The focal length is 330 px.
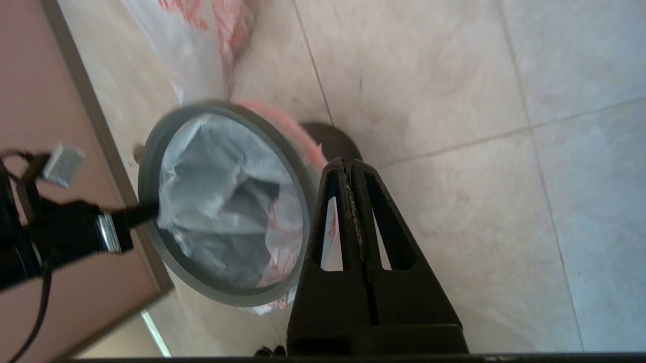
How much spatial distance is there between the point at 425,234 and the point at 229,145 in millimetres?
380

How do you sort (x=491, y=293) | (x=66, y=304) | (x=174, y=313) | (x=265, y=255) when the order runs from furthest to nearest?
(x=174, y=313)
(x=66, y=304)
(x=491, y=293)
(x=265, y=255)

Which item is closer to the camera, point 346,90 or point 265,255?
point 265,255

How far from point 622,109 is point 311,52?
1.547 feet

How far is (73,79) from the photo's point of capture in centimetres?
82.9

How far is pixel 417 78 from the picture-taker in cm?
52.8

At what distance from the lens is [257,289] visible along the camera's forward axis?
1.422 ft

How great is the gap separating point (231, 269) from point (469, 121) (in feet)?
1.403

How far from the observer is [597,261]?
0.493 metres

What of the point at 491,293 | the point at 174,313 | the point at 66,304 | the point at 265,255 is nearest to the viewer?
the point at 265,255

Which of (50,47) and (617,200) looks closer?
(617,200)

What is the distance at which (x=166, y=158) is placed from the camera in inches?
16.61

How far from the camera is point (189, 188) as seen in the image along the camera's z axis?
444mm

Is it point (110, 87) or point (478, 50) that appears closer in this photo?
point (478, 50)

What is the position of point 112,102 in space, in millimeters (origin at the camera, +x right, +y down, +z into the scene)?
(-551, -206, 841)

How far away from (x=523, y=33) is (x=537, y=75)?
0.207 feet

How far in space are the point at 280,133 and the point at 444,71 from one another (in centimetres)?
31.0

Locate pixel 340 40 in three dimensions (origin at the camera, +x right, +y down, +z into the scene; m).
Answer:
(0.028, -0.244, 0.561)

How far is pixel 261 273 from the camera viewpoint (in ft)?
1.482

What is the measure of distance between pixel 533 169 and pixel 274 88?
1.536ft

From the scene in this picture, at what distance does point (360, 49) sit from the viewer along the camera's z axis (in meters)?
0.552

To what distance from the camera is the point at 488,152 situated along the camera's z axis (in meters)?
0.515

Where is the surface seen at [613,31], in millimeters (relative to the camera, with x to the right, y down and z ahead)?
(377, -196, 421)
